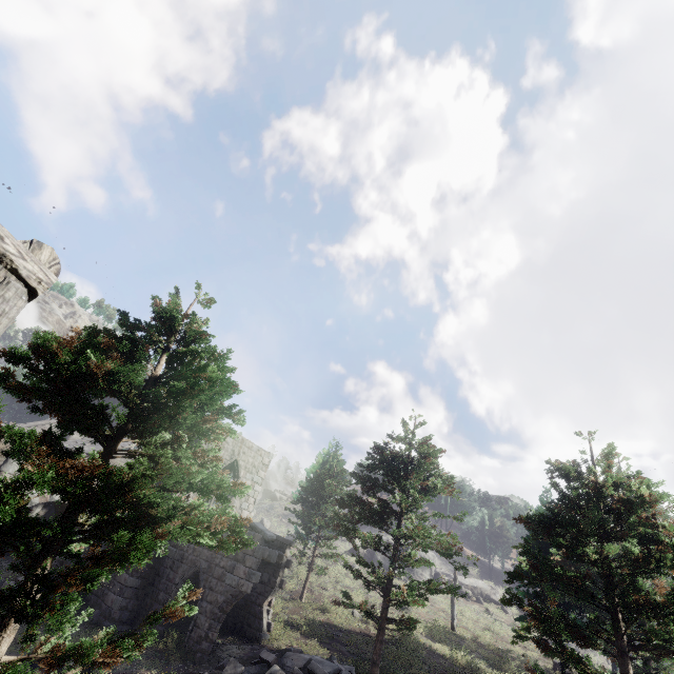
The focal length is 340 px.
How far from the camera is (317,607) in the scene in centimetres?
2117

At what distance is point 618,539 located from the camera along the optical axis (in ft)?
30.4

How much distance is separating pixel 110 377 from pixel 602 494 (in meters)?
12.2

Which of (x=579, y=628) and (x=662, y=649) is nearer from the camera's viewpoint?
(x=662, y=649)

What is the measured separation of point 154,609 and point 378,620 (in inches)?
394

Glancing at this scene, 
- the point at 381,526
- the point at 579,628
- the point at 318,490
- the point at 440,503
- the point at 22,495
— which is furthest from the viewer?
the point at 440,503

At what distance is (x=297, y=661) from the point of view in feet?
41.3

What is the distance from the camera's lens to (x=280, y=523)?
63531 mm

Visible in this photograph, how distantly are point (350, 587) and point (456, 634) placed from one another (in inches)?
336

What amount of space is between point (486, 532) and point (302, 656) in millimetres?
63096

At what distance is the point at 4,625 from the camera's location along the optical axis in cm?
513

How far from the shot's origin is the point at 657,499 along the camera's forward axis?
8.14m

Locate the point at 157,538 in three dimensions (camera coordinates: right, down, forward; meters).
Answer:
(-2.55, 2.86, 4.78)

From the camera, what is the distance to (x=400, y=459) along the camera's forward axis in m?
17.7

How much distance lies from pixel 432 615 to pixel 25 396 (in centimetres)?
3423

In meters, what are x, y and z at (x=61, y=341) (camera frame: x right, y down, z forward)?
(-5.17, 0.09, 6.33)

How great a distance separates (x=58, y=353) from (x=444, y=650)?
25.8 meters

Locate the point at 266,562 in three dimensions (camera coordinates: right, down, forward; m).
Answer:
(-3.59, 11.59, 17.30)

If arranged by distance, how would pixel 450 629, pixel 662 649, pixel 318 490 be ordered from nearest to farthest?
pixel 662 649 → pixel 318 490 → pixel 450 629

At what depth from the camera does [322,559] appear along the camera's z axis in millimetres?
37875

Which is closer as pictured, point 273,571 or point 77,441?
point 273,571

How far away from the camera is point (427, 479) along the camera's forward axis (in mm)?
16797
